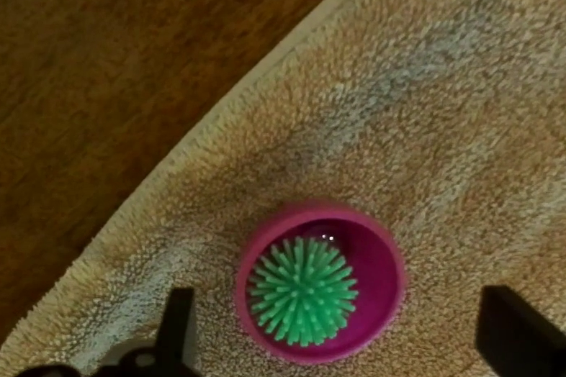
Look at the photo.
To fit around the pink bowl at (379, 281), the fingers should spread 59 millimetres.
